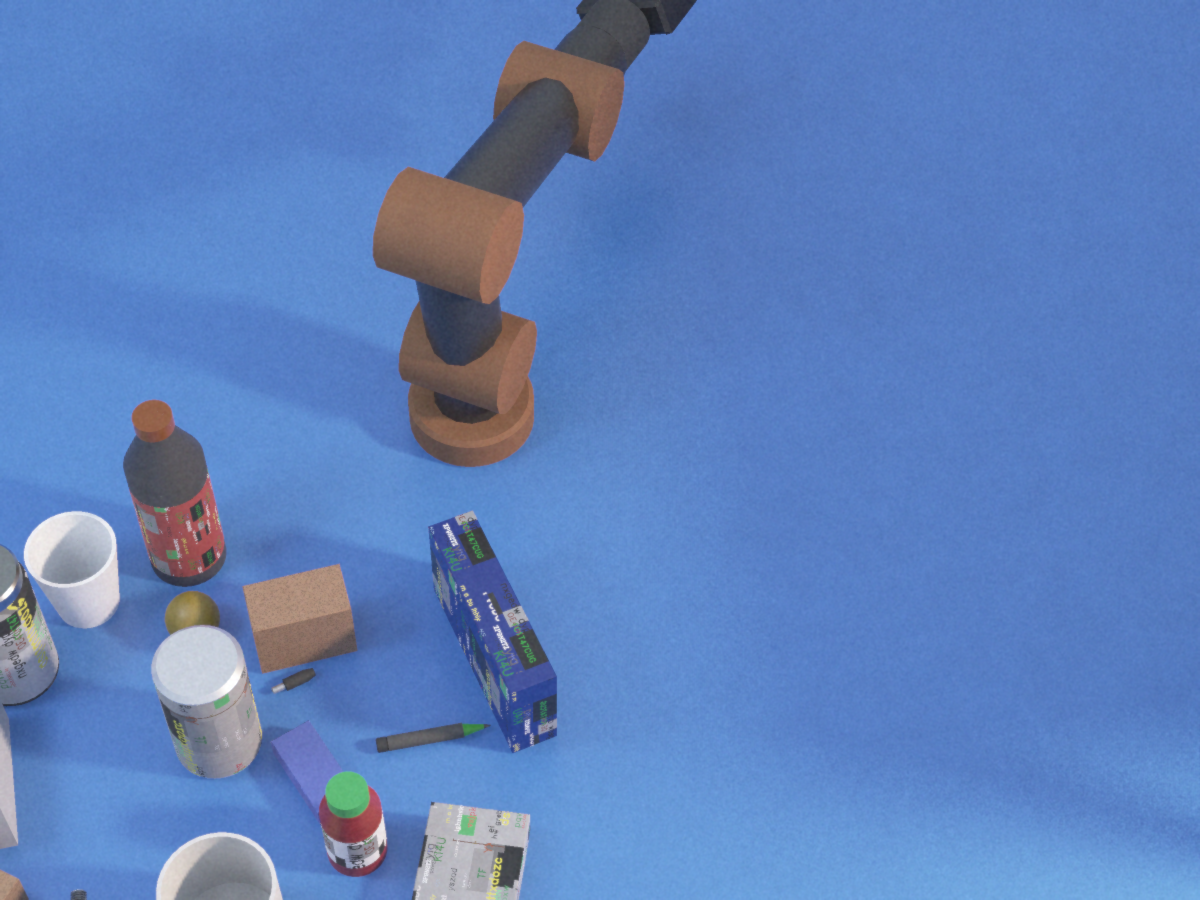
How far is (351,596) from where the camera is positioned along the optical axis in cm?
166.6

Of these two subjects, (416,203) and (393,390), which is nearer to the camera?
(416,203)

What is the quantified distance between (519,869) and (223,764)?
0.238 m

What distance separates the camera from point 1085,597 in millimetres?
1676

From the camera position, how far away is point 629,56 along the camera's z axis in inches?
71.27

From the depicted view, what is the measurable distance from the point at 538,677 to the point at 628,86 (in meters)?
0.722

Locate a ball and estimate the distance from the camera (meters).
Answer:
(191, 611), 1.606 meters

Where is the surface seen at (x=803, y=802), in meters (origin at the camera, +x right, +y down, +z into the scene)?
(0.154, 0.266, 1.565)

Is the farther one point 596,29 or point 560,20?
point 560,20

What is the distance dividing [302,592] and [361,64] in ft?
2.137

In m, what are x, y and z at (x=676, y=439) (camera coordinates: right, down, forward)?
(0.065, -0.009, 1.763)

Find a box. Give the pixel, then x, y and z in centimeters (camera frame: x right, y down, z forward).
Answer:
[493,632], at (-7.9, 13.6, 154.0)

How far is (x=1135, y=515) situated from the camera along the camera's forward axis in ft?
5.658

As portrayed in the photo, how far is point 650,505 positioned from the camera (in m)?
1.723

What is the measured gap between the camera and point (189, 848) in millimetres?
1451

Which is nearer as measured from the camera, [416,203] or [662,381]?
[416,203]

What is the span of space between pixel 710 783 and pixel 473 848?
0.191m

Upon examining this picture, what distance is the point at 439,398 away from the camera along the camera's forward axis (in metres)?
1.719

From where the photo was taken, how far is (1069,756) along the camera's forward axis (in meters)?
1.591
